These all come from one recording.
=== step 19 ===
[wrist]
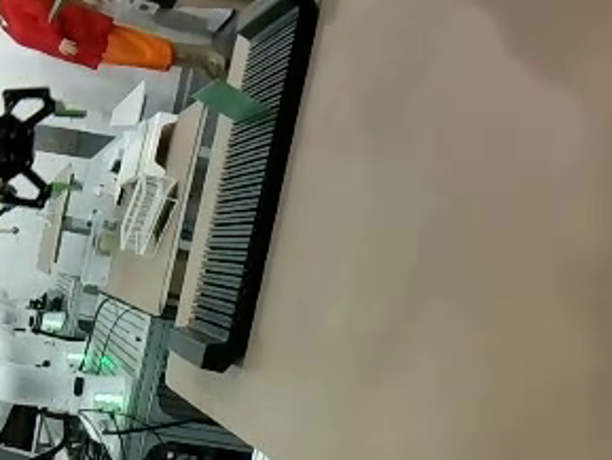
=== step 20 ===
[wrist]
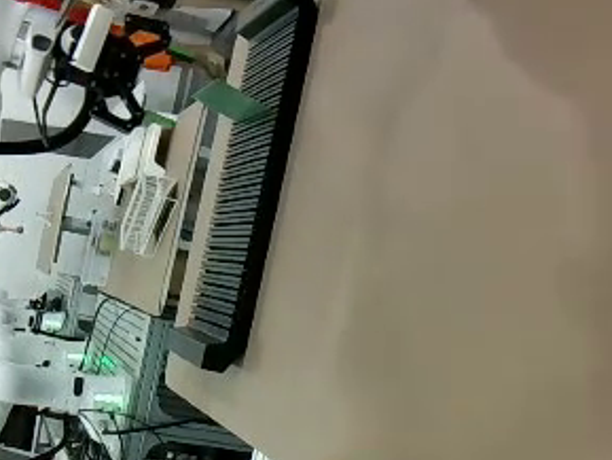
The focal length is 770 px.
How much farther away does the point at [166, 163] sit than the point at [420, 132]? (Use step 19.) 163.5 cm
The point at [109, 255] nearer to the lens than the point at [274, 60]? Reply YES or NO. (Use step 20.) NO
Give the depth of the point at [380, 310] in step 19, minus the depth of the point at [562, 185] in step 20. 16.7 cm
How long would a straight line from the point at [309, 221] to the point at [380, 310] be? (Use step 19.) 19.7 cm
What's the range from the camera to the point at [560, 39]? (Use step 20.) 48.2 cm
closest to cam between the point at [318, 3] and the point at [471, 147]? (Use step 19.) the point at [471, 147]
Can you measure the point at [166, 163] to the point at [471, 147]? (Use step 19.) 180.1 cm
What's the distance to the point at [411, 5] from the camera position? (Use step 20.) 69.2 cm
